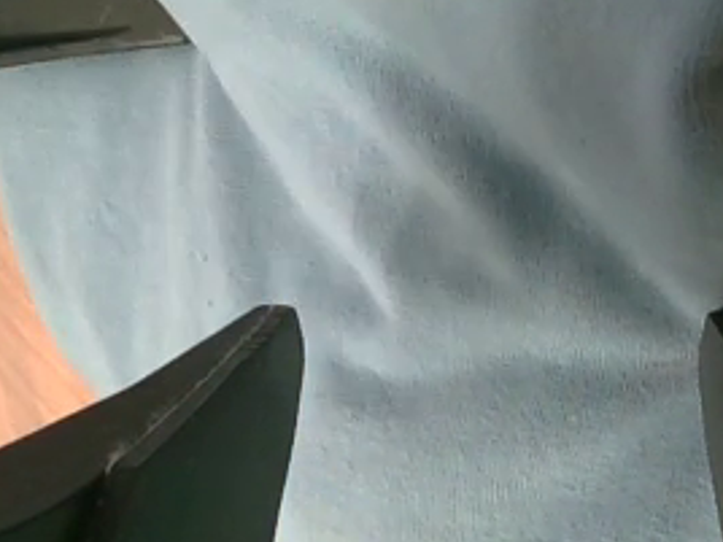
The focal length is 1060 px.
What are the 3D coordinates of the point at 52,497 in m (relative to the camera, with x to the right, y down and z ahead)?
(-0.023, 0.017, 0.084)

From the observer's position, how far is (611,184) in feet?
0.400

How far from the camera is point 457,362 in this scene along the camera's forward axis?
0.171 m

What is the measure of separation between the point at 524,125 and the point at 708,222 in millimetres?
27

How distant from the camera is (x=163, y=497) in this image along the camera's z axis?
9.8 cm

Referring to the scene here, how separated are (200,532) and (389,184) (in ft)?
0.226

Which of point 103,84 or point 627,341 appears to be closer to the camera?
point 627,341

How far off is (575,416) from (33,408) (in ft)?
1.414

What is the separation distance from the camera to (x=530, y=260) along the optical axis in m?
0.147

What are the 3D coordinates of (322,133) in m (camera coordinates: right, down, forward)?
(-0.006, -0.022, 0.170)

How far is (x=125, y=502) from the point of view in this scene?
0.089 metres

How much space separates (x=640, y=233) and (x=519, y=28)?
2.9cm

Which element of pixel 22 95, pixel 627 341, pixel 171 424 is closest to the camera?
pixel 171 424

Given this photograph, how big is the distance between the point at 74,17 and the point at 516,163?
120 millimetres

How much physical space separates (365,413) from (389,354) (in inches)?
0.63

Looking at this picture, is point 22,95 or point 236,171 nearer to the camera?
point 236,171

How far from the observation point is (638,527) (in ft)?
0.518

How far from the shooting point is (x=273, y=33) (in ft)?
0.535

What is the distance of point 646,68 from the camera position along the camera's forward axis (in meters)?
0.104

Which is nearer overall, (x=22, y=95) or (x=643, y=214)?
(x=643, y=214)

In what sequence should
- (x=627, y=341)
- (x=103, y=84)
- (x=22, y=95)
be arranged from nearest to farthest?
(x=627, y=341)
(x=103, y=84)
(x=22, y=95)

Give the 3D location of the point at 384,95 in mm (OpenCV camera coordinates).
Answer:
(3, -25, 151)

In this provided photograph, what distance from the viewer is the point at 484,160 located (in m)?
0.144
